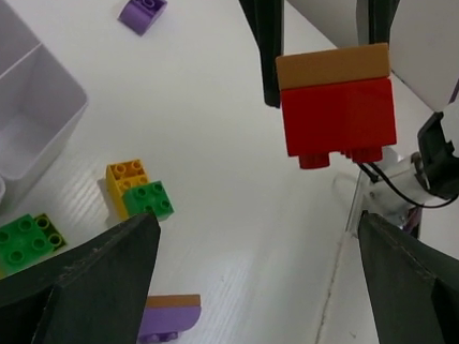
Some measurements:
Operator: Quick check: fingertips to the green square brick at (x=148, y=197), along the approach axis, how far? Roughly is fine.
Robot: 13 centimeters
Operator: Relative to the gripper, how far over to the left or right is the green square brick at (x=148, y=197)? Roughly is fine.
Robot: left by 10 centimeters
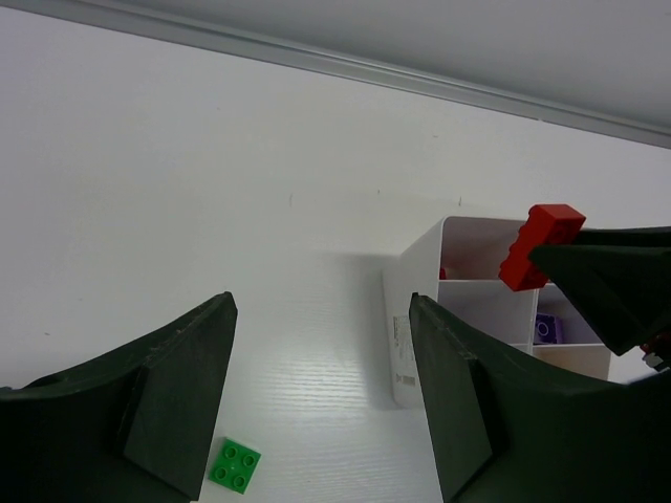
Operator: Quick check: fingertips to the purple brick, along the approach axis, how far? Roughly is fine.
Robot: 13 centimeters
Operator: Relative to the gripper, how far over to the left or right is the purple brick? Roughly is fine.
Robot: right by 22 centimeters
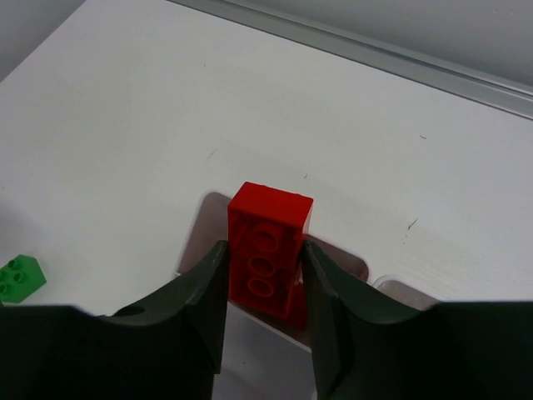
Operator: Quick check: fingertips to the green brick, along the approach axis, how far? Roughly is fine.
Robot: 6 centimeters
Operator: Relative to the gripper, how far over to the left or right is the green brick? Roughly is fine.
Robot: left by 23 centimeters
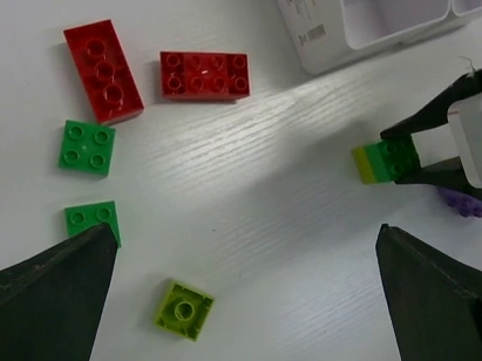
Operator: Quick check: fingertips to the green studded plastic brick at (x=87, y=143), along the approach axis, how far? Roughly is fine.
Robot: 13 centimeters
Operator: Relative to the gripper, how far over to the left or right is the green studded plastic brick at (x=87, y=143)? Roughly is fine.
Robot: left by 11 centimeters
